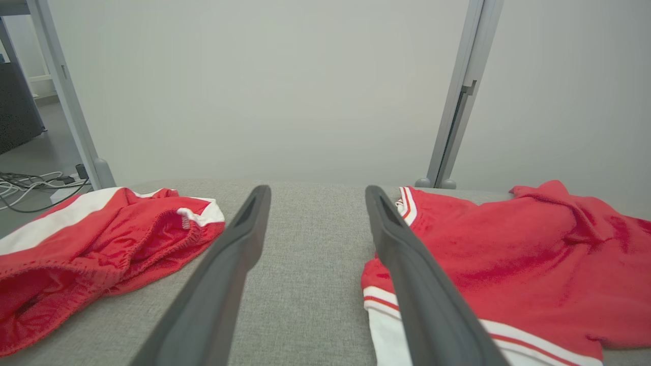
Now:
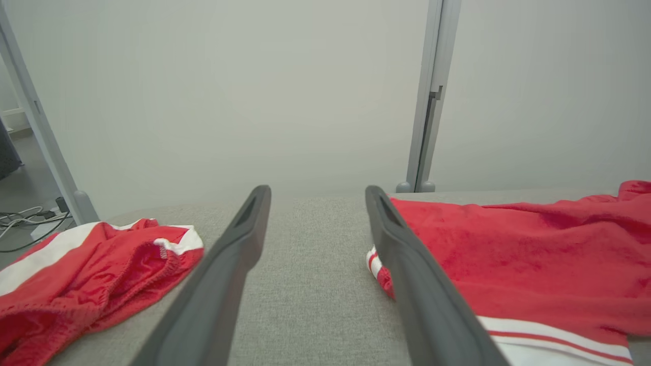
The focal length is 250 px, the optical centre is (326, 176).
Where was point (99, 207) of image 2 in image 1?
[118, 176]
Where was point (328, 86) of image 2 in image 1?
[357, 72]
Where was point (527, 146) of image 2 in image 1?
[558, 152]
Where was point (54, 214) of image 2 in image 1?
[73, 180]
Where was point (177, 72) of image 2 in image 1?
[205, 46]
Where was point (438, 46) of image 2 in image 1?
[476, 38]
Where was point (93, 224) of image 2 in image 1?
[115, 189]
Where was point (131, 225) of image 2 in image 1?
[152, 194]
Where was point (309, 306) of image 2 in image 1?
[333, 291]
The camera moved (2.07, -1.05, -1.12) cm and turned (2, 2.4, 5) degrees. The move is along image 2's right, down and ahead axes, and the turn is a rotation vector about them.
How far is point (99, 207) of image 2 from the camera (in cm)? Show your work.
In image 1: (118, 176)
Lens distortion: too large to triangulate
Depth ≈ 73.5 cm
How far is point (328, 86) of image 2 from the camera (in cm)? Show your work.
In image 1: (357, 72)
Lens distortion: small
Without the rotation = (357, 72) rotated by (-2, -2.4, -5) degrees = (337, 81)
Disparity in x = 337 − 328 = 9 px, too small to triangulate
Depth ≈ 59.7 cm
